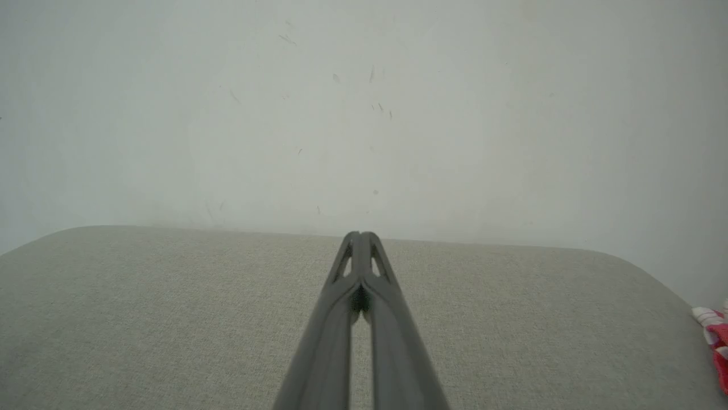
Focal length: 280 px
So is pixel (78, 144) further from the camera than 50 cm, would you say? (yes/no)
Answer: yes
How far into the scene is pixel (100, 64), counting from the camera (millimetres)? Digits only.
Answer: 516
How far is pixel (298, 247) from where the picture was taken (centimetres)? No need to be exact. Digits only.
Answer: 42
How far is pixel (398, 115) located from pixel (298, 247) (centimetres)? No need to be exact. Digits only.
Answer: 28
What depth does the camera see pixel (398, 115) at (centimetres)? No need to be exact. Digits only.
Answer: 49
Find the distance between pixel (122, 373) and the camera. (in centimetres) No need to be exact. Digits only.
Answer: 23
